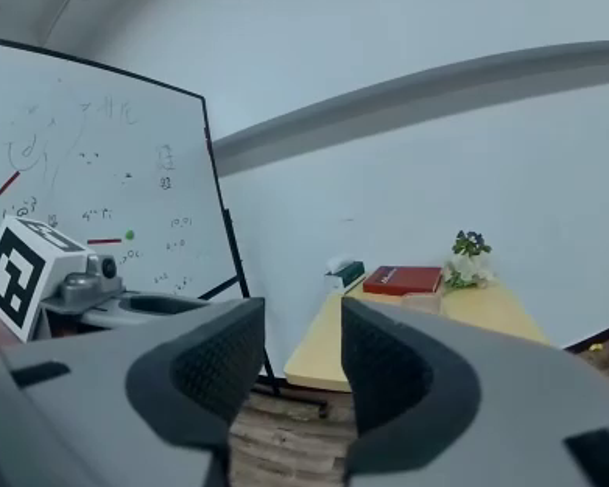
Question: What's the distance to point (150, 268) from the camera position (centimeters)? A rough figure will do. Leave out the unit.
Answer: 70

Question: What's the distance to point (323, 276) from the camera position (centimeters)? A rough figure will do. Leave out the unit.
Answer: 113

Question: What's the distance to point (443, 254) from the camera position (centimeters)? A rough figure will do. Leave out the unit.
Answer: 92

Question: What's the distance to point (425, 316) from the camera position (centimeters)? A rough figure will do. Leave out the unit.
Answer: 9

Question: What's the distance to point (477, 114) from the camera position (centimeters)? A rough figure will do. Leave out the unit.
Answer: 72

